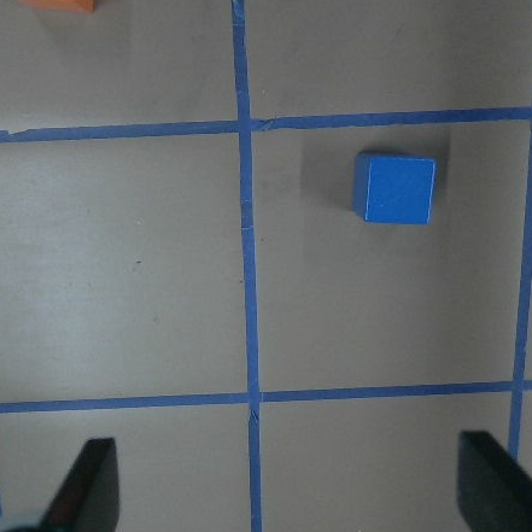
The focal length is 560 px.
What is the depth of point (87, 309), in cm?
48.3
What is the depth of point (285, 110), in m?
0.450
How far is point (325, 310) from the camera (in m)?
0.486
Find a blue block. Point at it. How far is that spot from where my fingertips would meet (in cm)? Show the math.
Where the fingertips would meet: at (285, 450), depth ≈ 16.0 cm
Blue block: at (393, 185), depth ≈ 41.4 cm
Forward = object depth − fingertip depth = 41.4 − 16.0 = 25.4 cm
Right of the fingertips ≈ 9.8 cm
Down from the fingertips ≈ -10.2 cm
Straight-line distance = √(forward² + right² + down²) = √(25.4² + 9.8² + (-10.2)²) = 29.1 cm
